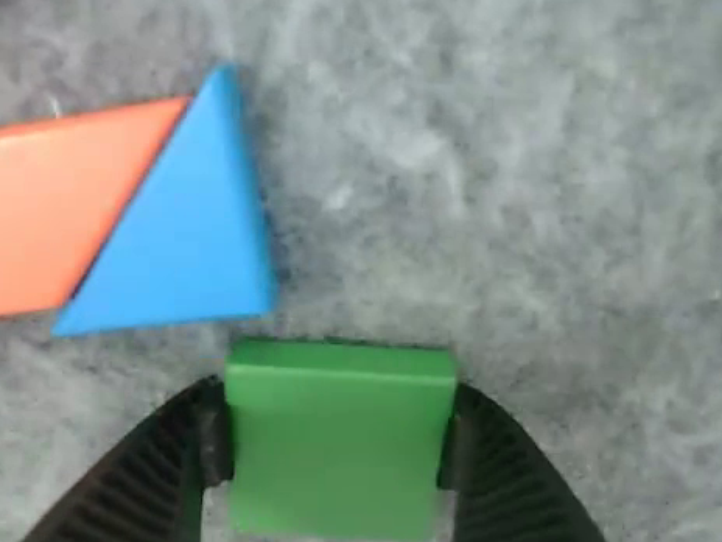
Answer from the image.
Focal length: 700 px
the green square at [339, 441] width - 33 mm
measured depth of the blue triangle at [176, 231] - 97 mm
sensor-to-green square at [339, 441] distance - 111 mm
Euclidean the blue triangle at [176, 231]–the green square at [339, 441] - 42 mm
